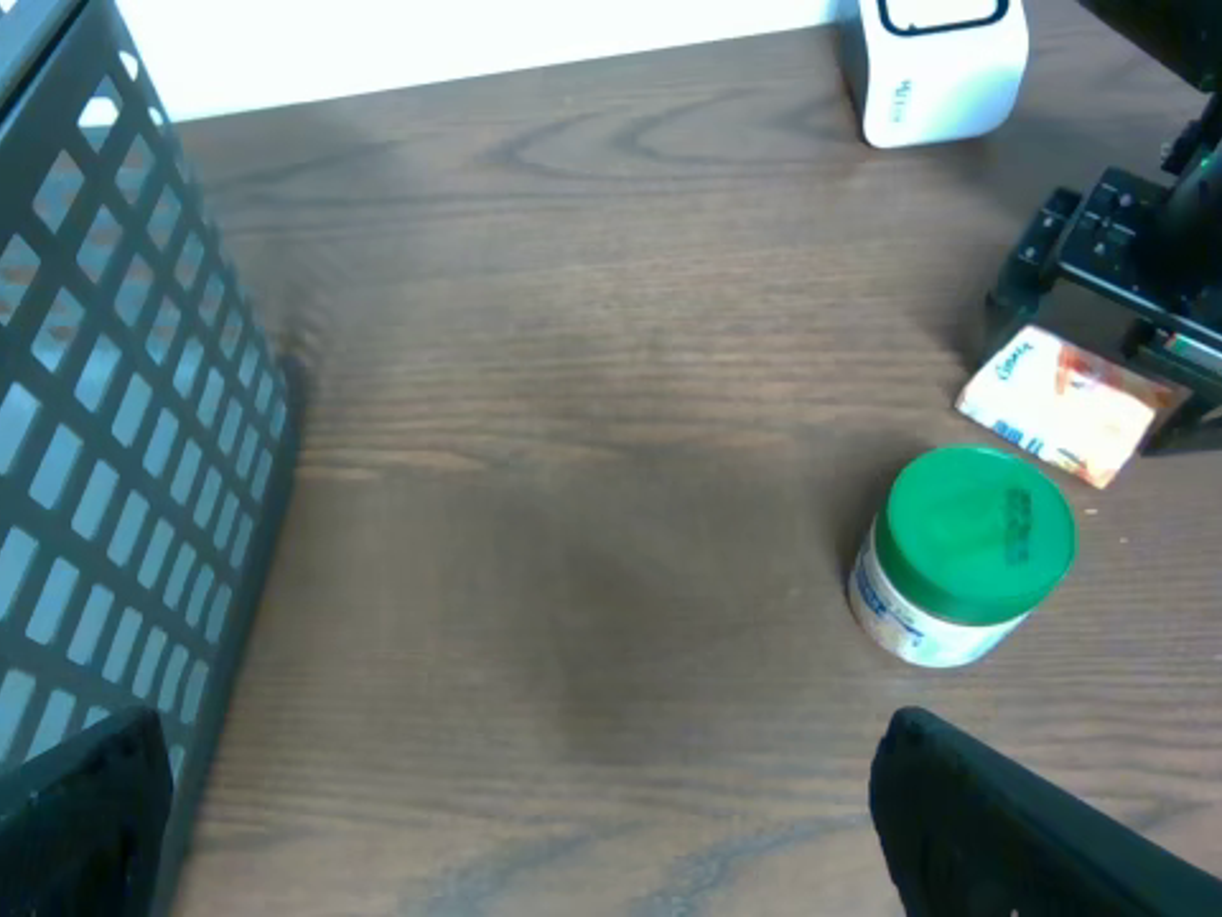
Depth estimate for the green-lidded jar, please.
0.296 m from the camera.

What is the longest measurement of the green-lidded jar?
Approximately 0.098 m.

